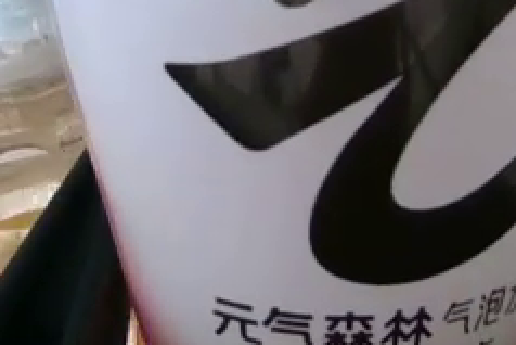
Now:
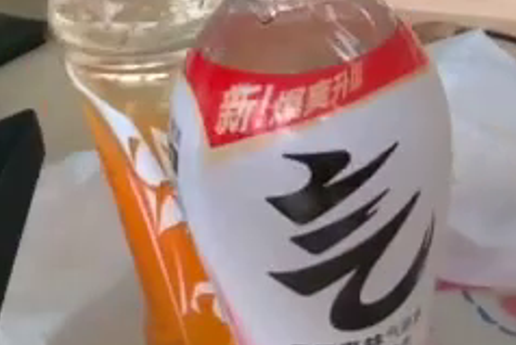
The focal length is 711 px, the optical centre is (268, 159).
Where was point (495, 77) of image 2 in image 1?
hidden
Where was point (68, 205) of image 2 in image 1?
out of view
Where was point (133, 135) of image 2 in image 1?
hidden
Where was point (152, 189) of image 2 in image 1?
out of view
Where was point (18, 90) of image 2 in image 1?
out of view
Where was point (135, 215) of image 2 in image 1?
out of view
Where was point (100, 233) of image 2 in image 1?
out of view
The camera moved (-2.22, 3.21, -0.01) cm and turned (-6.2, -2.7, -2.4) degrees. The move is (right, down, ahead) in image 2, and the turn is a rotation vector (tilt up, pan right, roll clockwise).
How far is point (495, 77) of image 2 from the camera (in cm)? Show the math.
Same point in image 1: hidden, so can't triangulate
Estimated depth ≈ 32.5 cm
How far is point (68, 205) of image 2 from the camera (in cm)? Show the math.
Same point in image 1: out of view, so can't triangulate
Estimated depth ≈ 27.6 cm
